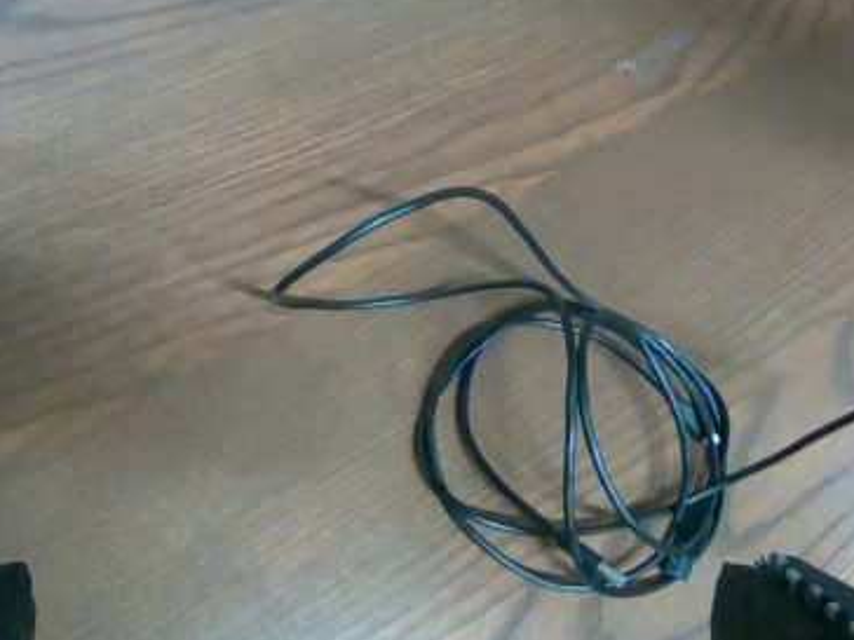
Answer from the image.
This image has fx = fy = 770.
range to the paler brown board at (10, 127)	41 centimetres
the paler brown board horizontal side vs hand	left
